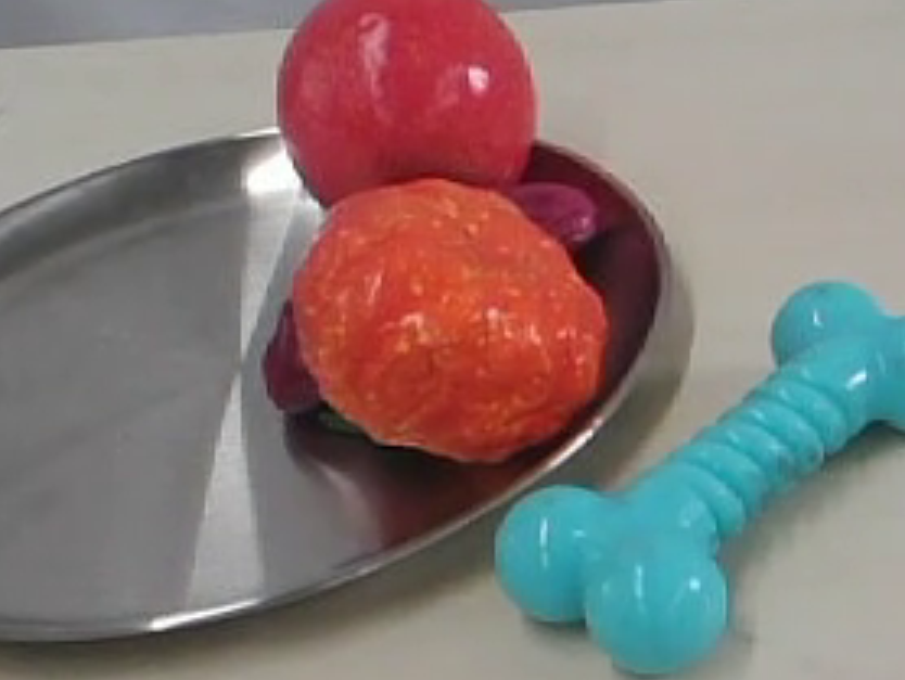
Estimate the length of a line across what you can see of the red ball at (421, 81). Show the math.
Actual size ≈ 7.9 cm
Opposite edges: (276, 97), (529, 70)
Size in the image = sqrt((529 - 276)^2 + (97 - 70)^2) = 254 px
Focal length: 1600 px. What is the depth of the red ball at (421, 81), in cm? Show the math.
Depth = focal length * actual size / size in the image = 1600 * 7.9 / 254 = 49.8 cm
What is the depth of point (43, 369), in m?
0.495
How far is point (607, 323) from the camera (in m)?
0.431
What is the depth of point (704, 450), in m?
0.375
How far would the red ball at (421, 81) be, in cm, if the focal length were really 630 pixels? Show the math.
Depth = focal length * actual size / size in the image = 630 * 7.9 / 254 = 19.6 cm
